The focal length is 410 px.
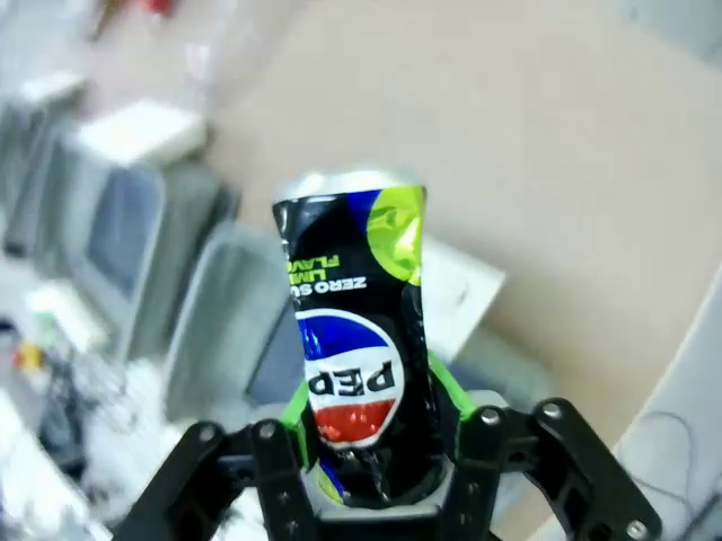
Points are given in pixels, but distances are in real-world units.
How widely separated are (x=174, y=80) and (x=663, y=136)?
55.2 cm

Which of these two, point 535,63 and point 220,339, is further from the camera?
point 220,339

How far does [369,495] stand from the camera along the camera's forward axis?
0.397 ft

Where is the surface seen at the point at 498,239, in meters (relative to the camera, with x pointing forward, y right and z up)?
(0.326, 0.113, 0.033)

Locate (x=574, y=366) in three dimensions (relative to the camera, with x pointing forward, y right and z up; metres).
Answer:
(0.305, 0.178, -0.073)

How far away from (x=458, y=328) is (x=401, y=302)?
137 millimetres

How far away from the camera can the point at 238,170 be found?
414 millimetres

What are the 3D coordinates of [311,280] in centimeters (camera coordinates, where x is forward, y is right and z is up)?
(11.5, -1.4, 0.0)

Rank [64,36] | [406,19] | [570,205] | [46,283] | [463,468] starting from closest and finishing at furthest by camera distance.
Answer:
1. [463,468]
2. [570,205]
3. [406,19]
4. [46,283]
5. [64,36]

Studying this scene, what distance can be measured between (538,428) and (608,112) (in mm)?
308

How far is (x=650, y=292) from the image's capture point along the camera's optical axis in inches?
11.03

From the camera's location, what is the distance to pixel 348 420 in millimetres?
120

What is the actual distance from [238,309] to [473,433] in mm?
314

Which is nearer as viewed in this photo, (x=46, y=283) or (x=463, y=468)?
(x=463, y=468)

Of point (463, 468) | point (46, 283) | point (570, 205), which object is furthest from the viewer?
point (46, 283)

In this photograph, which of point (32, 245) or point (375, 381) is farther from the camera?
point (32, 245)

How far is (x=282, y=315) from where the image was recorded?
39.2cm

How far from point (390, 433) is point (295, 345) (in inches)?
11.00

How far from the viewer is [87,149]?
36.7 cm

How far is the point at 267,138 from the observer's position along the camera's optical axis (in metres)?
0.400

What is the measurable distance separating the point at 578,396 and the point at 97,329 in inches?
19.95

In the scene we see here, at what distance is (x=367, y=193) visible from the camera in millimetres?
112

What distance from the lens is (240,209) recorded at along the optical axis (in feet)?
1.357
